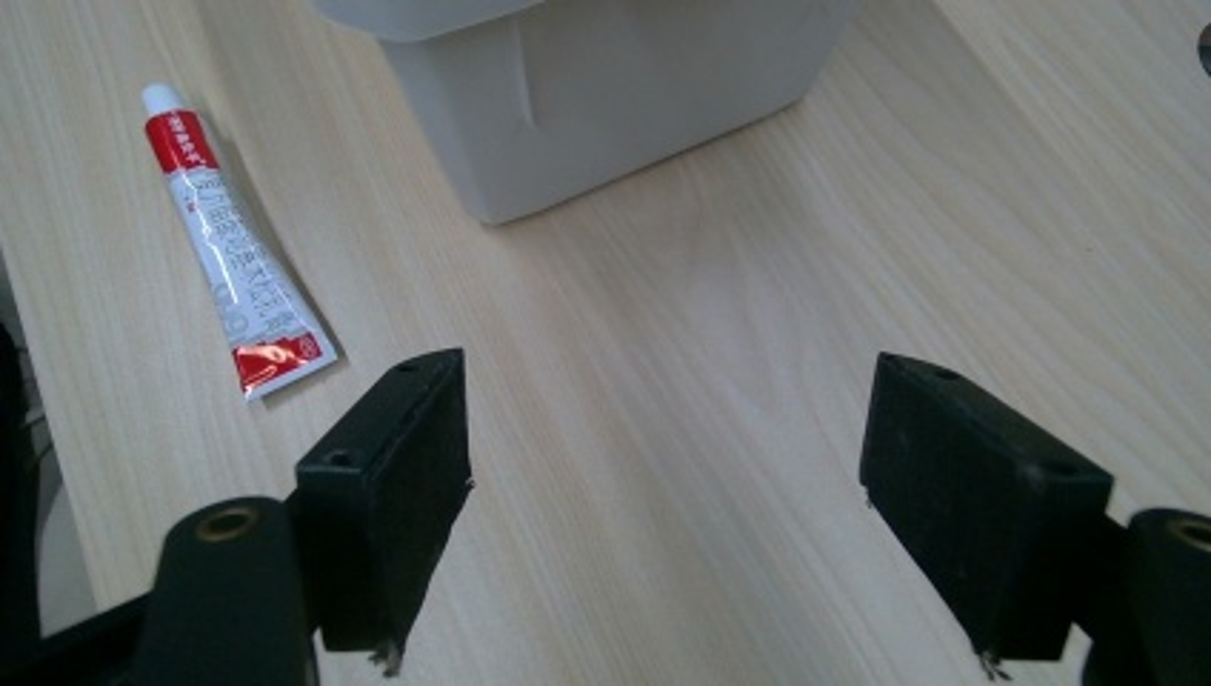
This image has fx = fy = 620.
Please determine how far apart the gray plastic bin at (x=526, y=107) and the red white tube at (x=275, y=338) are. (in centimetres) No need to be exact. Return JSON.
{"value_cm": 13}
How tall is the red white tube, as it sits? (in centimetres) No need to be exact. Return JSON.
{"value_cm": 2}
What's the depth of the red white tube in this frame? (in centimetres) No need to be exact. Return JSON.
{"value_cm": 22}
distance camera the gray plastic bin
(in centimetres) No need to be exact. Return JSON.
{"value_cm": 18}
